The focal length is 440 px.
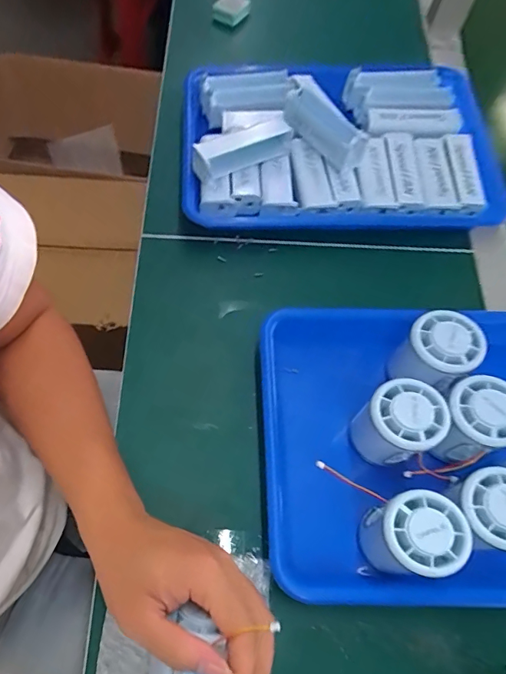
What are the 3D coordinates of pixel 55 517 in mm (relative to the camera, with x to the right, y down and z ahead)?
(-195, 176, 386)

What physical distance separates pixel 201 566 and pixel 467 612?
0.709 feet

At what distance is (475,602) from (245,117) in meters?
0.527

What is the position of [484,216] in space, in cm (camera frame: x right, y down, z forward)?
(22.9, -11.3, 53.5)

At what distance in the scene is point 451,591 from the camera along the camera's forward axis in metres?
0.315

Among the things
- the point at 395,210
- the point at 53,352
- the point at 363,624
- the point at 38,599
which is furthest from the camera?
the point at 395,210

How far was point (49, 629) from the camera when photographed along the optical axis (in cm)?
40.1

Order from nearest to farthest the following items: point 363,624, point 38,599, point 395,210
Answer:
1. point 363,624
2. point 38,599
3. point 395,210

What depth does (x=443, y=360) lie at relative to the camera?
385 mm

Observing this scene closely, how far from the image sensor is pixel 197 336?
46.2 cm

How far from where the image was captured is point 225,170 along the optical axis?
51.6cm

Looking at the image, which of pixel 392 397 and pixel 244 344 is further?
pixel 244 344

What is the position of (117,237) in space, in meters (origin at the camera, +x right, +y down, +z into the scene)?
(-0.278, -0.189, 0.912)

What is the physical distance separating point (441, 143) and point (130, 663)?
614 millimetres

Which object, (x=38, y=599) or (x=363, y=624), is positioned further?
(x=38, y=599)

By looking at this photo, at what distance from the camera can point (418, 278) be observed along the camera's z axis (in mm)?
539

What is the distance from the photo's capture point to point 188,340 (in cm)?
45.8

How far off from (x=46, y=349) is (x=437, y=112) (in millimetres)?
521

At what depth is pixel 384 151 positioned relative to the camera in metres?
0.559

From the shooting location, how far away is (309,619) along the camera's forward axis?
31.2cm

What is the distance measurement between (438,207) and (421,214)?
0.018 m

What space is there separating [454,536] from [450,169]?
1.364 ft

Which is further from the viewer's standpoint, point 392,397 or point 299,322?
point 299,322
